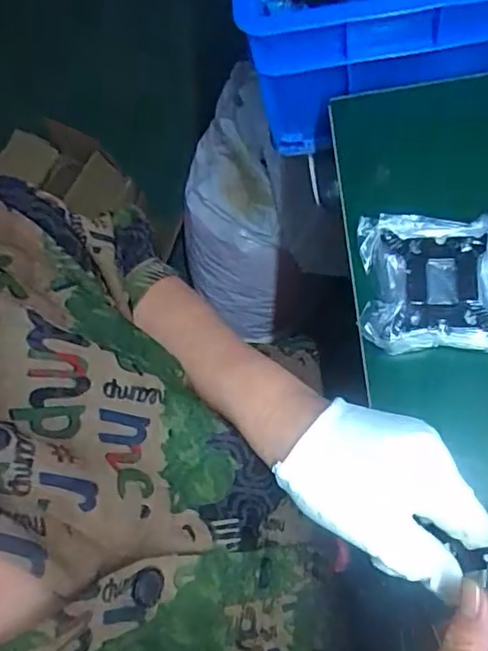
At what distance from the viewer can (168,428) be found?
276 mm

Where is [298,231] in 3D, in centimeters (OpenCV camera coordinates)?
(9.8, -14.6, 93.2)

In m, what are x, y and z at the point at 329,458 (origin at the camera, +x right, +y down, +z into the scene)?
(0.047, 0.072, 0.278)

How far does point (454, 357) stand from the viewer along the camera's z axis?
382mm

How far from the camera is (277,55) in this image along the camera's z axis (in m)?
0.485

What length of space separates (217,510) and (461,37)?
428mm

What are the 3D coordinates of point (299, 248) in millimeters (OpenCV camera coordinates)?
(101, -121, 947)

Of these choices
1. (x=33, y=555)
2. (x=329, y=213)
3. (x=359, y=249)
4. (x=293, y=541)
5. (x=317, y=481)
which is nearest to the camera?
(x=33, y=555)

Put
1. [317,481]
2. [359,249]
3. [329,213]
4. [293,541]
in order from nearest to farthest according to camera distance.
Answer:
[317,481], [293,541], [359,249], [329,213]

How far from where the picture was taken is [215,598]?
0.266m

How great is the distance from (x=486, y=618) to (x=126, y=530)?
0.166 metres

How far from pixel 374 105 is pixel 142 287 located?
271mm

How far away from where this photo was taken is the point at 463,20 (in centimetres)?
45.4

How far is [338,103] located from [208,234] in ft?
1.835

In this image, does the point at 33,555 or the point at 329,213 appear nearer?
the point at 33,555

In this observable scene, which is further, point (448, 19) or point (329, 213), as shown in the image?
point (329, 213)

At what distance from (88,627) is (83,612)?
0.013 metres

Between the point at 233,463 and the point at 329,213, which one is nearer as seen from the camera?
the point at 233,463

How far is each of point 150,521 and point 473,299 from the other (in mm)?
263

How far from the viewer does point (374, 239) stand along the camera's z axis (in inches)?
16.35

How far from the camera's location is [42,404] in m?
0.238

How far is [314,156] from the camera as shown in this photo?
0.578 metres

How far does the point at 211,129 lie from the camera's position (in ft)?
3.362
